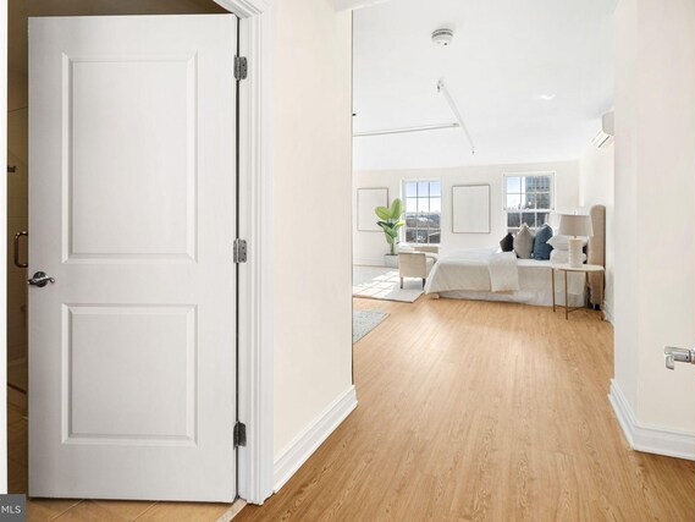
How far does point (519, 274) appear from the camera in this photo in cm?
601

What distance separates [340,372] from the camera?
8.24 feet

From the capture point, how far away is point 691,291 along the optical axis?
209 centimetres

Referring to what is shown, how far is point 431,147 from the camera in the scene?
7935 mm

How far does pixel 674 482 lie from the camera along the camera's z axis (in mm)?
1892

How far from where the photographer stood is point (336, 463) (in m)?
2.01

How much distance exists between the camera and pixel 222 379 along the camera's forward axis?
1.68 m

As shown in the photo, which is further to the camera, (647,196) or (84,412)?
(647,196)

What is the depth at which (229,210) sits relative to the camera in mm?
1660

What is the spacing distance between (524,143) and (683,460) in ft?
20.6

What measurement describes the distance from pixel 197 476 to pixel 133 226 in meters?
1.00

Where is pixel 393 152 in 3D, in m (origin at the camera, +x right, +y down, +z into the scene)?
(0.89, -2.10, 8.44)

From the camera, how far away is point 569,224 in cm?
508

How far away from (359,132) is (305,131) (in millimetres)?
4928

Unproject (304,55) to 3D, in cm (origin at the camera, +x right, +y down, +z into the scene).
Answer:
(-20, -95, 201)

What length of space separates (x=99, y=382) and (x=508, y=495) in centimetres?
168

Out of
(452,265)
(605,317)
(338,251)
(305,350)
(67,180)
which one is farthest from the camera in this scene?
(452,265)

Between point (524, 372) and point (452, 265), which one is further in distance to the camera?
point (452, 265)

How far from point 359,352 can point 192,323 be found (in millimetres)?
2352

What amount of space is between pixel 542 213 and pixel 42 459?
31.7 ft

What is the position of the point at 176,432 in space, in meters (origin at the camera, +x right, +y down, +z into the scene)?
(-0.67, 0.67, 1.67)

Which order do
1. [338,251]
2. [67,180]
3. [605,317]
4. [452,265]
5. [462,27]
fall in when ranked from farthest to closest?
1. [452,265]
2. [605,317]
3. [462,27]
4. [338,251]
5. [67,180]
